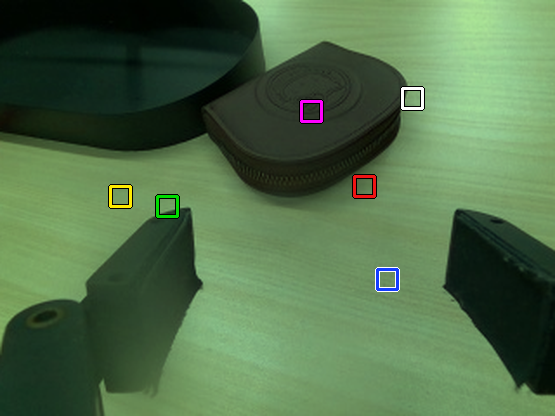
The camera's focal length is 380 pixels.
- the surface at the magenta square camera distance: 199 mm
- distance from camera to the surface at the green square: 207 mm
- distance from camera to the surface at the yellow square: 216 mm
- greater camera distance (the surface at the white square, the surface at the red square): The surface at the white square
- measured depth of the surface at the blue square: 165 mm
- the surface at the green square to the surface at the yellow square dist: 31 mm
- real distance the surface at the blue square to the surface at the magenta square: 94 mm
